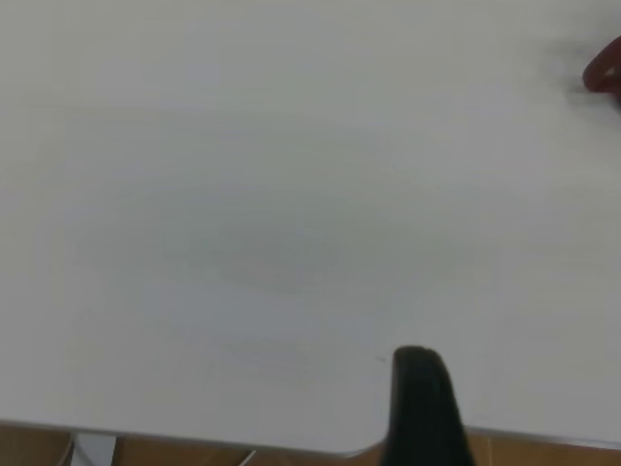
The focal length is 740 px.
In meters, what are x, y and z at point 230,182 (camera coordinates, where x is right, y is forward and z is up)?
(-0.049, 0.456, 0.031)

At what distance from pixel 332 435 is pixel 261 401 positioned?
0.142 feet

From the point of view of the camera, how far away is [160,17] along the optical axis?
0.495m

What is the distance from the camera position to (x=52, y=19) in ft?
1.592

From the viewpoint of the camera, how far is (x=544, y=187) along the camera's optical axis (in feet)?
1.545

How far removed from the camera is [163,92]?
474mm

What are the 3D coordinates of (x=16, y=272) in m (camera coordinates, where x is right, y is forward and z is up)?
(-0.167, 0.421, -0.022)

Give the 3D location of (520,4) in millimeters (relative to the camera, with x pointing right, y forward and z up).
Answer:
(147, 521, 160)

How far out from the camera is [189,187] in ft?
1.483

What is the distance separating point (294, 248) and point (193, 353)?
0.282 feet

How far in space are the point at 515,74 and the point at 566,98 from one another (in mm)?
37

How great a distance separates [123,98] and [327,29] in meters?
0.144

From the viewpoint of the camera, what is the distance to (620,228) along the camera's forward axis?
468 millimetres

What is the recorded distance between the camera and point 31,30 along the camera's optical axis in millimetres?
480

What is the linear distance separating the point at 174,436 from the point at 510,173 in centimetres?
25.9

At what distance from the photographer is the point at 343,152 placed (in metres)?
0.469

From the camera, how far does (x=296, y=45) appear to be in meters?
0.495

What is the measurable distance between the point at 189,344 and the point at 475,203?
0.195m
